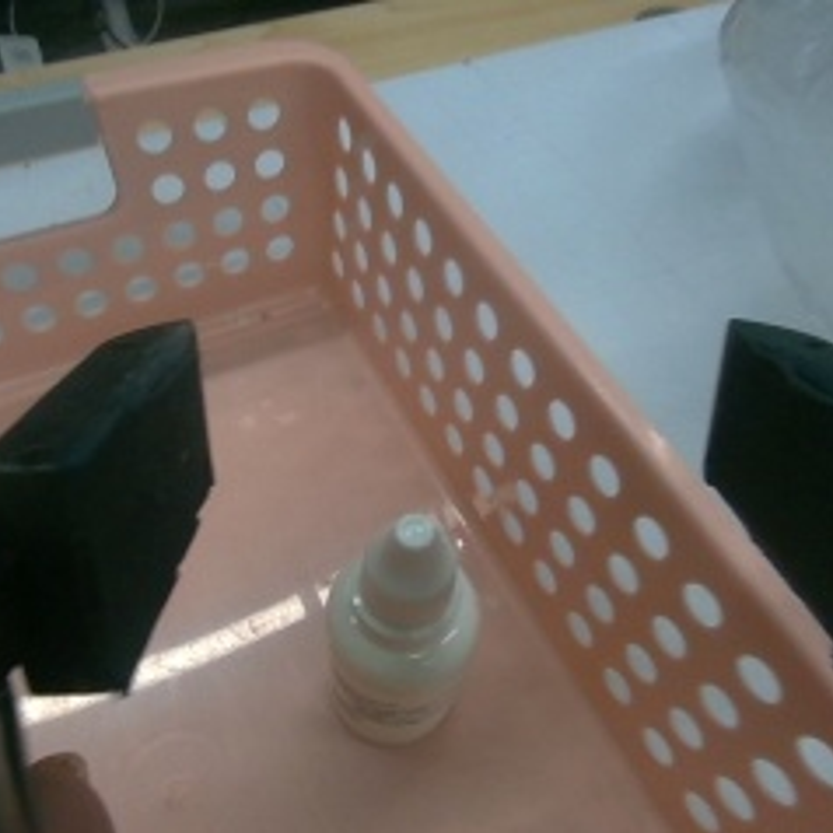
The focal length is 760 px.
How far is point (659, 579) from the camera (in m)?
0.146
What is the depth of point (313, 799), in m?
0.174
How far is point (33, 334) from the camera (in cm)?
22.1
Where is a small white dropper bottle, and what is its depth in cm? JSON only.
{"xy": [400, 600], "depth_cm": 12.8}
